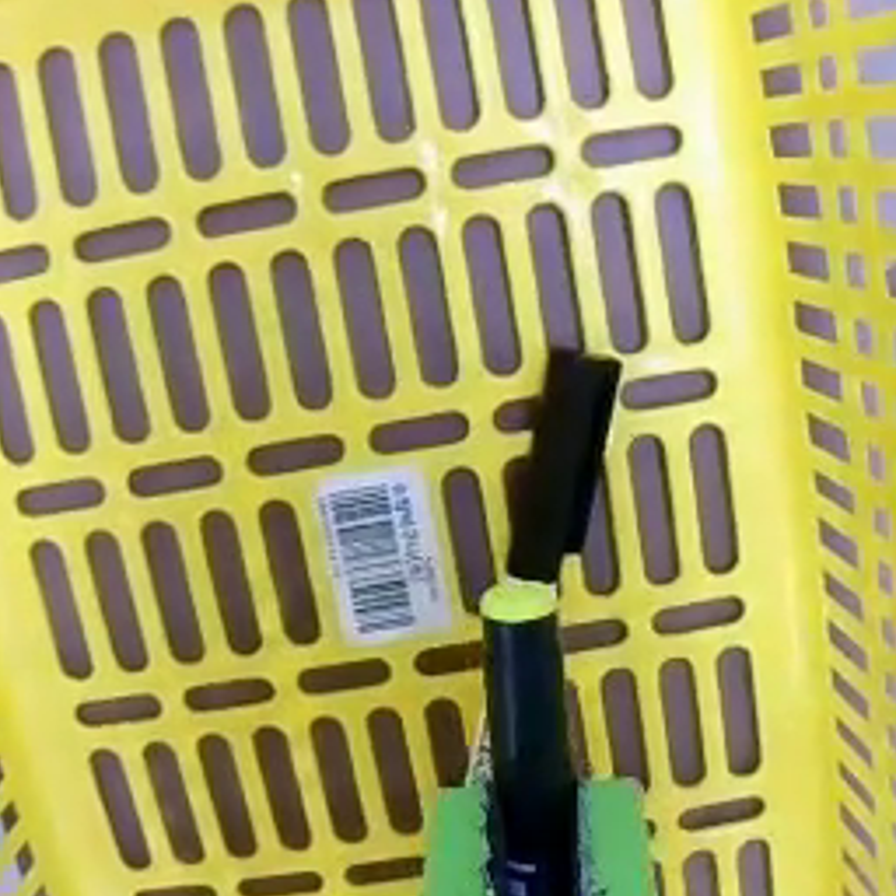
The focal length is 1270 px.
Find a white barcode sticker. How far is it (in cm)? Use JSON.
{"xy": [383, 551], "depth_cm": 28.0}
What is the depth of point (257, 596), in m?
0.284
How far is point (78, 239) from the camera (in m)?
0.264
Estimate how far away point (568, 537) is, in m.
0.271
